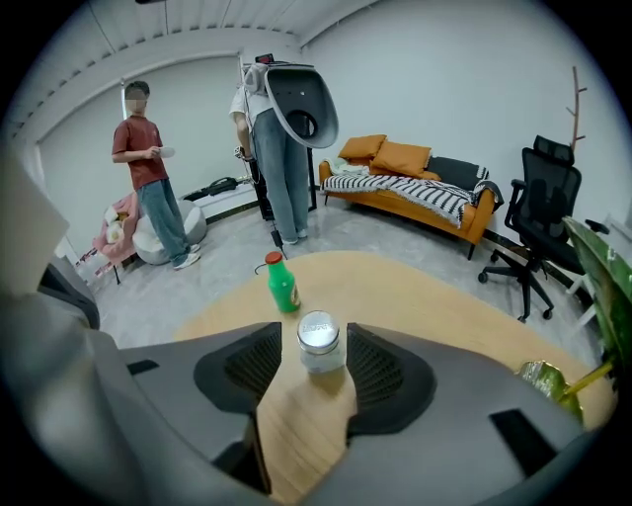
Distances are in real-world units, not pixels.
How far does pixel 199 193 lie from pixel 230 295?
2.409 m

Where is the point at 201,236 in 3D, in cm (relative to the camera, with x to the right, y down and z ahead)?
(-131.7, -18.7, 154.4)

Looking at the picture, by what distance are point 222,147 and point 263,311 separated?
2.699 m

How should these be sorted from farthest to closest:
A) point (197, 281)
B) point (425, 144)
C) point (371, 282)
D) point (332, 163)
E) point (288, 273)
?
point (332, 163)
point (425, 144)
point (197, 281)
point (371, 282)
point (288, 273)

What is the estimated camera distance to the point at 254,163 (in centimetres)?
139.9

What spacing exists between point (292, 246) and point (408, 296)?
1.080m

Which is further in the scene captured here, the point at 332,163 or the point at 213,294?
the point at 332,163

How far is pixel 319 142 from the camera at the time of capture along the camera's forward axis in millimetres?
638

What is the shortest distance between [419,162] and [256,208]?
2.256 metres

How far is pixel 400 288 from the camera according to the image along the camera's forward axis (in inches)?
8.63

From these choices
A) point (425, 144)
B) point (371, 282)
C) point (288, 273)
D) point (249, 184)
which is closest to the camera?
point (288, 273)

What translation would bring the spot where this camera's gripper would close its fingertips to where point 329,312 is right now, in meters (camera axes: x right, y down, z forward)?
(0.030, 0.032, 0.096)

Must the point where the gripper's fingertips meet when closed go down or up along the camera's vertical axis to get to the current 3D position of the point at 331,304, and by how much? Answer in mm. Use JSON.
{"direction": "down", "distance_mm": 24}

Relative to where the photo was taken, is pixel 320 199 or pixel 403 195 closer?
pixel 403 195

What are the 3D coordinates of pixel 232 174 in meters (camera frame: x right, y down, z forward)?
(-1.308, -1.271, 2.117)

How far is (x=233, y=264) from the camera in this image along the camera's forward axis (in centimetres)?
112.7

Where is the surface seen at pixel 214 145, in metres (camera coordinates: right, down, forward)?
(-1.487, -1.618, 1.751)

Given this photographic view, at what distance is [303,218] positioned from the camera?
1.187m

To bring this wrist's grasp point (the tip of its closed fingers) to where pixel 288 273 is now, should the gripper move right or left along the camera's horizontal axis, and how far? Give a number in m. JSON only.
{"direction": "left", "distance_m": 0.023}

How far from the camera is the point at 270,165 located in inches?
33.07

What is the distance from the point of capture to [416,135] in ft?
3.834

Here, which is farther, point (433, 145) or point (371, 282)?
point (433, 145)

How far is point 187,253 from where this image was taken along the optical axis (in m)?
1.201

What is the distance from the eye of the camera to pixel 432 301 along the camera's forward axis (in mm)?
187

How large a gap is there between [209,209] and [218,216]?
0.597 feet

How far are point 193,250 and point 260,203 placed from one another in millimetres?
900

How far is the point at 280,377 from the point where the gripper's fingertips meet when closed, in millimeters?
97
